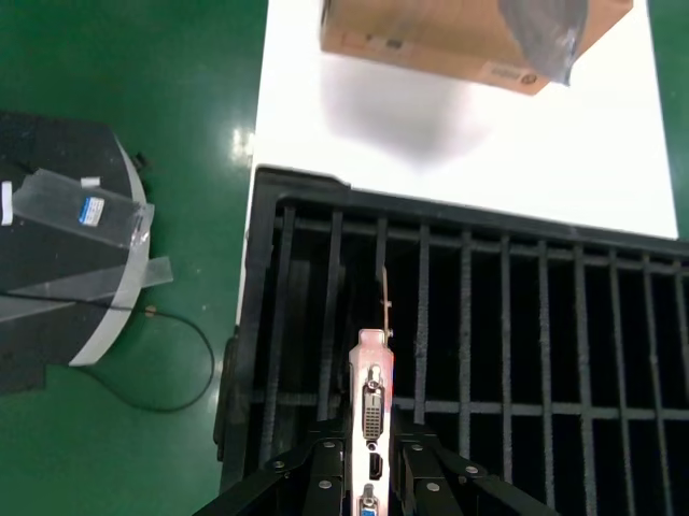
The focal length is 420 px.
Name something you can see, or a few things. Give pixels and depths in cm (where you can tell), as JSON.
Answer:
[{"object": "black container", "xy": [506, 324], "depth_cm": 37.4}, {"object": "graphics card", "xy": [371, 376]}]

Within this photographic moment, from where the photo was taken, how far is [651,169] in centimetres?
60.7

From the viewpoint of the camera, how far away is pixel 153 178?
1.12m

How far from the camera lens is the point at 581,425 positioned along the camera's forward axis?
381 millimetres

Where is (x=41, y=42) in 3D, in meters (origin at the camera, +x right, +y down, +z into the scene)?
(-0.814, -0.583, 1.112)

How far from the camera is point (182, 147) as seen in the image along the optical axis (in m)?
1.15

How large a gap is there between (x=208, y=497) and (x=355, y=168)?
0.92 meters

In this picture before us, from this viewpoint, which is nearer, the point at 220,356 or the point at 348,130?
the point at 348,130

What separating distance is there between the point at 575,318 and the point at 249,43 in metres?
1.22

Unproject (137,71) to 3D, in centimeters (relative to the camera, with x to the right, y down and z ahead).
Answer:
(-58.1, -52.6, 115.8)

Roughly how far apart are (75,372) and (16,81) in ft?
2.52

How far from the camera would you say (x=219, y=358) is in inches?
42.12

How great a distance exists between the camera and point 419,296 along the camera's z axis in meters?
0.37

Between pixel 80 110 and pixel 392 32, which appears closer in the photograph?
pixel 392 32

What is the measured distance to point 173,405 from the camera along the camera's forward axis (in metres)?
1.03

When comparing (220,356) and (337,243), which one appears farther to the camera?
(220,356)

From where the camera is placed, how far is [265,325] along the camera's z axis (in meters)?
0.33

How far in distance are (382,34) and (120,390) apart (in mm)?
978
